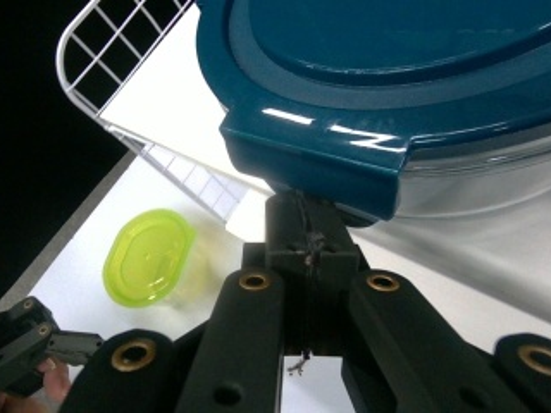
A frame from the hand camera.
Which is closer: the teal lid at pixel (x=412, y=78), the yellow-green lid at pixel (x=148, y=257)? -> The teal lid
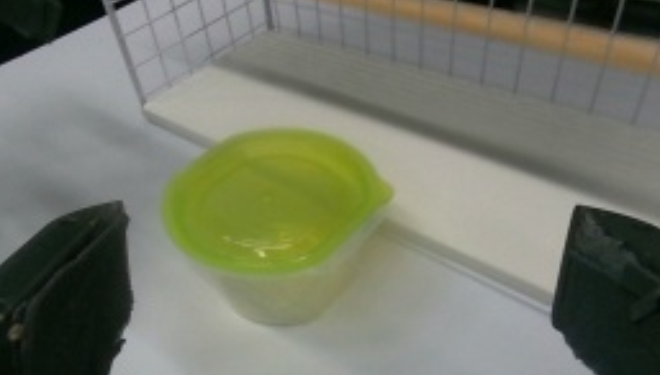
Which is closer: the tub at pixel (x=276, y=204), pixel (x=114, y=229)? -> Pixel (x=114, y=229)
